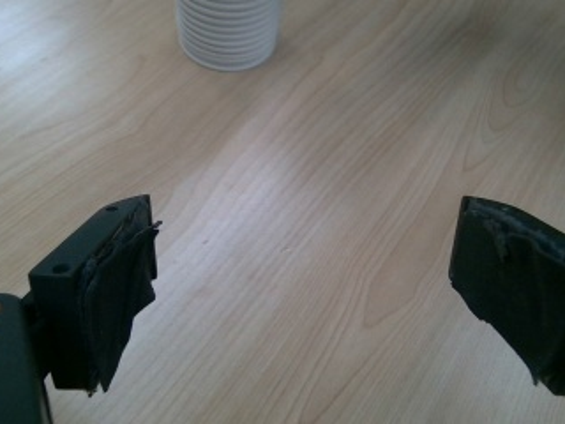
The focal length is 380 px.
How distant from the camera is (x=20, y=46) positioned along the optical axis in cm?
25.5

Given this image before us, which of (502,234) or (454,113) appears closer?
(502,234)

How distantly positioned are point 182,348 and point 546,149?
27.4 cm

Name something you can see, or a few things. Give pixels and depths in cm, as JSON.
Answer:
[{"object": "ribbed cup", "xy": [230, 34], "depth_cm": 24.3}]

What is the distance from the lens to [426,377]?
19.4 cm

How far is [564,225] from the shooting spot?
248mm

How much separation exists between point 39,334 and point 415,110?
270 mm

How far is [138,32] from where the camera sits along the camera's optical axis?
0.902 ft

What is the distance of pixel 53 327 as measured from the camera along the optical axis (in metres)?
0.06

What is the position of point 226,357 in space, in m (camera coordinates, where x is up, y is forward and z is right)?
(-0.071, 0.185, -0.027)

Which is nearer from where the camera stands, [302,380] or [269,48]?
[302,380]

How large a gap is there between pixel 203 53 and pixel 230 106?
0.04 metres

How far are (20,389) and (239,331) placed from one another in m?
0.15

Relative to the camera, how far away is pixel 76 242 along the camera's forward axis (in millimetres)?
67

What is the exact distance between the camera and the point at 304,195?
232 mm

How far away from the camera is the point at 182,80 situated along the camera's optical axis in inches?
10.22

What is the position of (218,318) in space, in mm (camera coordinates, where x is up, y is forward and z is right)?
(-54, 192, -33)

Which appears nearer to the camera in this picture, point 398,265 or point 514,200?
point 398,265
